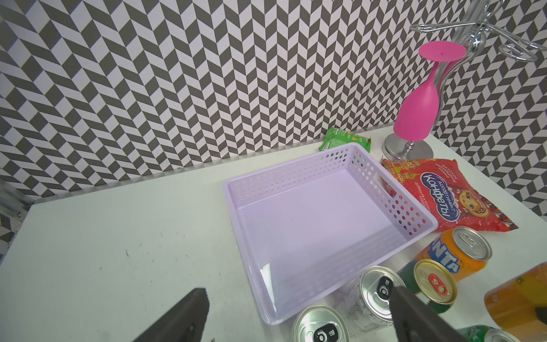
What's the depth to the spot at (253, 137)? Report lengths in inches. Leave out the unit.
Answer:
21.4
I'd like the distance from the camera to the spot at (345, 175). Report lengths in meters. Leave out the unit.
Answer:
0.532
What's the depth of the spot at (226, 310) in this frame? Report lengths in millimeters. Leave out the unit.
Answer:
317
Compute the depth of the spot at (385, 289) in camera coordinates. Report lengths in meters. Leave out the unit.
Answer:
0.223
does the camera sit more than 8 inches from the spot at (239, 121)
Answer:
Yes
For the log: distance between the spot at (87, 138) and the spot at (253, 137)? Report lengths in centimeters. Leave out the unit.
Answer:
35.1
